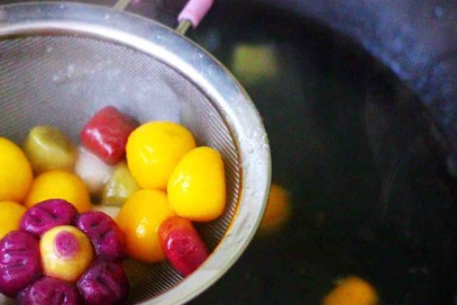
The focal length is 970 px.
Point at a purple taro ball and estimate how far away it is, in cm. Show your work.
Pixel: (15, 262)
Edges: (3, 294), (25, 232)
Size in pixels = sqrt((25 - 3)^2 + (294 - 232)^2) = 66 px
Real size ≈ 2.1 cm
Distance from the camera = focal length * real size / size in pixels = 970 * 2.1 / 66 = 30.9 cm
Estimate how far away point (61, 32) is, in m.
0.360
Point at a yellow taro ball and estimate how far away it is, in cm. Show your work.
Pixel: (199, 185)
Edges: (193, 220), (203, 146)
Size in pixels = sqrt((203 - 193)^2 + (220 - 146)^2) = 75 px
Real size ≈ 2.5 cm
Distance from the camera = focal length * real size / size in pixels = 970 * 2.5 / 75 = 32.3 cm
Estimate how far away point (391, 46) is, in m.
0.426
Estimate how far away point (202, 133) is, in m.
0.355
